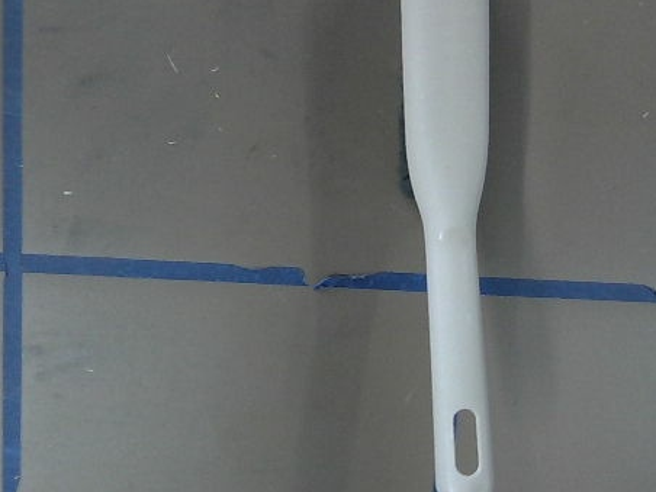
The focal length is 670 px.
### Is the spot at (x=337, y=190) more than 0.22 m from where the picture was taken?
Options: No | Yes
Yes

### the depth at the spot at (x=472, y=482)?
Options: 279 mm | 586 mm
279 mm

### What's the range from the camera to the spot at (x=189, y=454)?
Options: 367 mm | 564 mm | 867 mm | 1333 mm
367 mm

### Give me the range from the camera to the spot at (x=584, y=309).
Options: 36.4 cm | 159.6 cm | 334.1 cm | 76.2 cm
36.4 cm

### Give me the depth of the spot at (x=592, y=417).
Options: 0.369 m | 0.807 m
0.369 m

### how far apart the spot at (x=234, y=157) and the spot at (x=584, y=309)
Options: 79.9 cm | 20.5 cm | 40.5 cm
20.5 cm

